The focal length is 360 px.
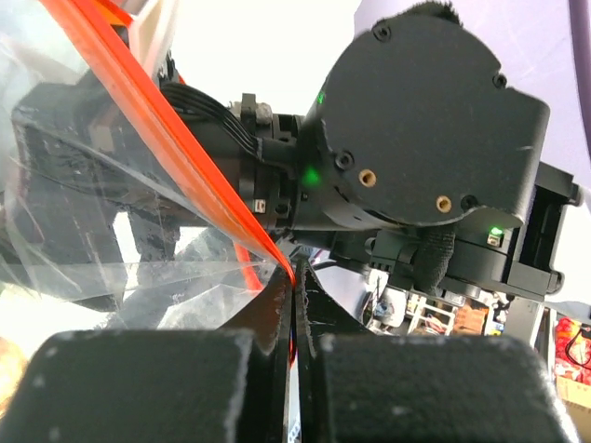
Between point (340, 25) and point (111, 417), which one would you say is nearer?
point (111, 417)

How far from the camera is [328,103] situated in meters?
0.107

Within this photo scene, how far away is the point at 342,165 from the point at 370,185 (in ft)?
0.037

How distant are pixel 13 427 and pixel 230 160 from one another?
0.134 metres

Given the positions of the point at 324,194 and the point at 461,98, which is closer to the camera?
the point at 461,98

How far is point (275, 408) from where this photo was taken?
0.196 feet

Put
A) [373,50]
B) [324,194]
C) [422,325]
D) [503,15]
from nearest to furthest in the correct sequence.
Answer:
[373,50], [324,194], [503,15], [422,325]

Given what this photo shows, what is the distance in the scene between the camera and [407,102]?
108mm

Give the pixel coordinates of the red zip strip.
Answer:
(183, 156)

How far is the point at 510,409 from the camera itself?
30 millimetres

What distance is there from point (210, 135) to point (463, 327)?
4.481 m

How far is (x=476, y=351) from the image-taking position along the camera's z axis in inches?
1.31

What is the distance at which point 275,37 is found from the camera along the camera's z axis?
1.281ft

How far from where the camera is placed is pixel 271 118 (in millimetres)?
164

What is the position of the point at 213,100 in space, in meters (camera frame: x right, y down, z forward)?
(-0.034, -0.051, 0.153)

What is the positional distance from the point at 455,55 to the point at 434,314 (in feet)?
14.673

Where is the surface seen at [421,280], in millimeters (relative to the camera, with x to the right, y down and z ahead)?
(61, 29, 175)

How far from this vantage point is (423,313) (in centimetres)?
420.0
